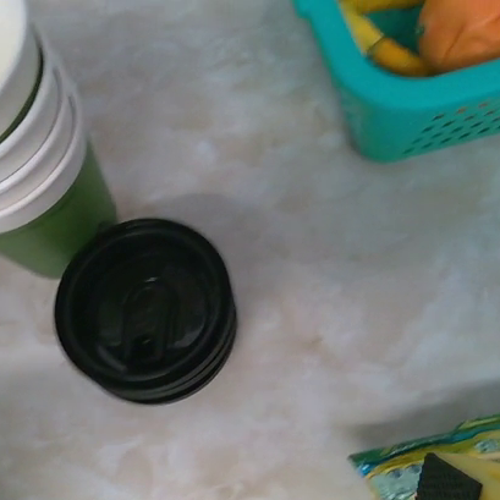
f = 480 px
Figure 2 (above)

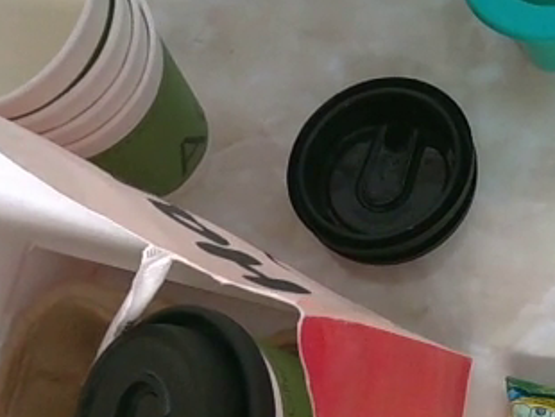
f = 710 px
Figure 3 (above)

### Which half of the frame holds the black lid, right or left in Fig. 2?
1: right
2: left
2

